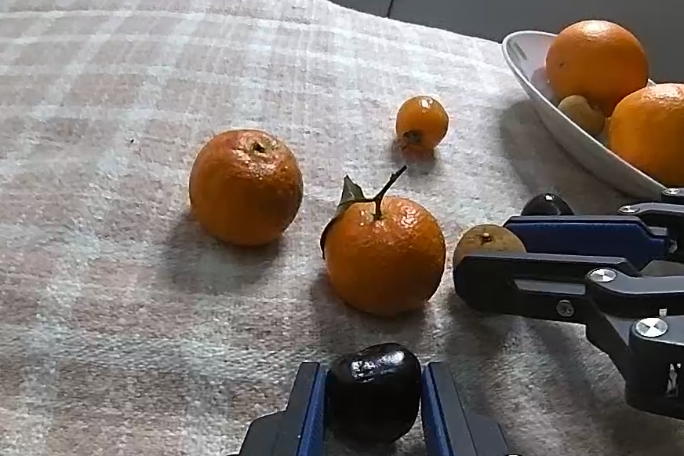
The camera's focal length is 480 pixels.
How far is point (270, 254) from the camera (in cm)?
15.6
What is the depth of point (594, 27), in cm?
25.0
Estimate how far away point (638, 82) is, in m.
0.255
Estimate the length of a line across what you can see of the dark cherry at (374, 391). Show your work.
Physical size ≈ 2.6 cm
Edges: (374, 344), (374, 443)
Apparent size = 443 - 344 = 99 px
